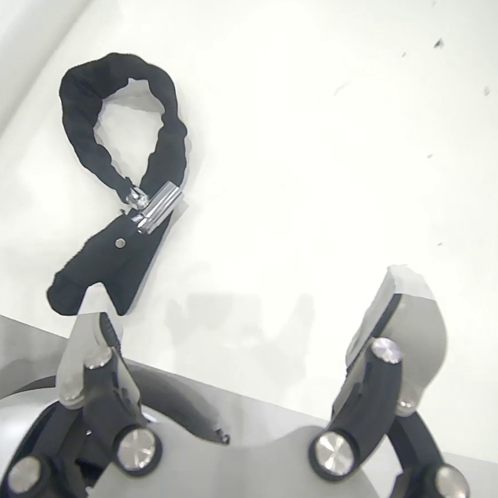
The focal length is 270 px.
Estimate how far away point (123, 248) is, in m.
0.205
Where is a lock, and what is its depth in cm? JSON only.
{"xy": [120, 172], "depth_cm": 23.8}
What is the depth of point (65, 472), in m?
0.070
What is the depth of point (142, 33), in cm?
24.1
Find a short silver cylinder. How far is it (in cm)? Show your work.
Pixel: (161, 204)
Endpoints: (138, 229), (178, 186)
Span in the image = √((178 - 138)² + (229 - 186)²) = 59 px
True span ≈ 4.7 cm
Distance = focal length × true span / span in the image = 270 × 4.7 / 59 = 21.5 cm
